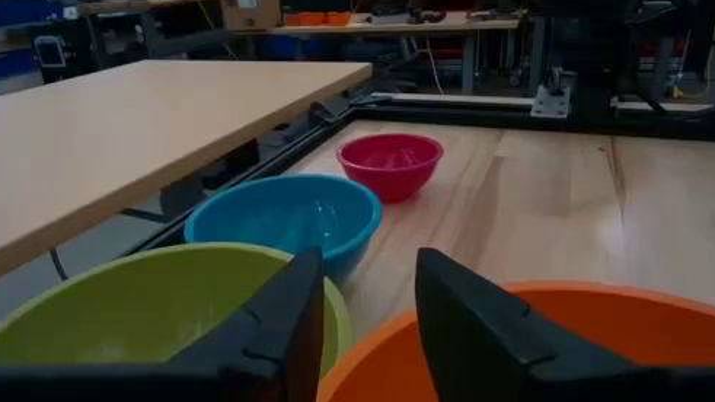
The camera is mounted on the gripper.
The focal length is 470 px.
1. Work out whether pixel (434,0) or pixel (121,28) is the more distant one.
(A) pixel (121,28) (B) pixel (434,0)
(B)
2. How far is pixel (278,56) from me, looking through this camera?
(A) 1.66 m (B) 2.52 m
(B)
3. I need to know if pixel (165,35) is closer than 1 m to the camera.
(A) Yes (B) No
(B)
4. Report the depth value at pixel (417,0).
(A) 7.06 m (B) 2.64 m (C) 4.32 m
(B)
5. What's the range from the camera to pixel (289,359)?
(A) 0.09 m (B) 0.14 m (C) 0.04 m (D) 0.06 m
(D)
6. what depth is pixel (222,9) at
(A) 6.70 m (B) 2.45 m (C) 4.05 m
(B)
